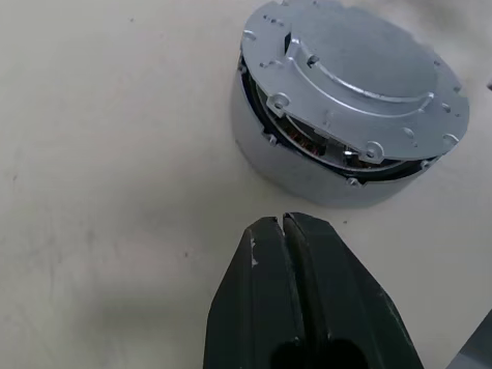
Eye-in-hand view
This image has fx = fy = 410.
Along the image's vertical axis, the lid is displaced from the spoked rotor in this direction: up.
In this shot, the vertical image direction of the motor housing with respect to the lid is down.
